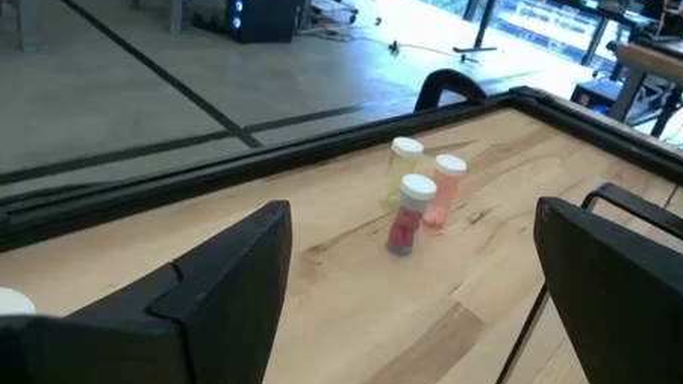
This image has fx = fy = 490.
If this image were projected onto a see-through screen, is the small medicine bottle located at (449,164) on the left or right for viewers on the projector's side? right
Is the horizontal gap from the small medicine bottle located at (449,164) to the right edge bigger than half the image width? no
